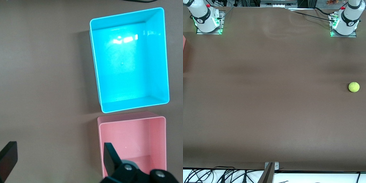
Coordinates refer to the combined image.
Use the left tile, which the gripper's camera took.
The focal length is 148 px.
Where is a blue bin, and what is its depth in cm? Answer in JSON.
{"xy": [129, 59], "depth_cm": 58.5}
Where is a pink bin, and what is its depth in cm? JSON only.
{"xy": [131, 145], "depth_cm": 64.0}
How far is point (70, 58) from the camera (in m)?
0.586
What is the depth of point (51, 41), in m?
0.576
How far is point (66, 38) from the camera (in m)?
0.574
